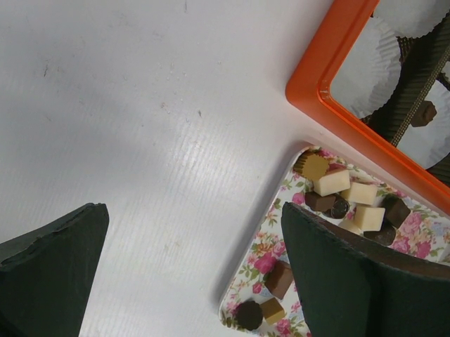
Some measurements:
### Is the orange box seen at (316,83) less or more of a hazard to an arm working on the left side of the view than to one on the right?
less

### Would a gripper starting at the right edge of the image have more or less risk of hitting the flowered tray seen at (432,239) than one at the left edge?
more

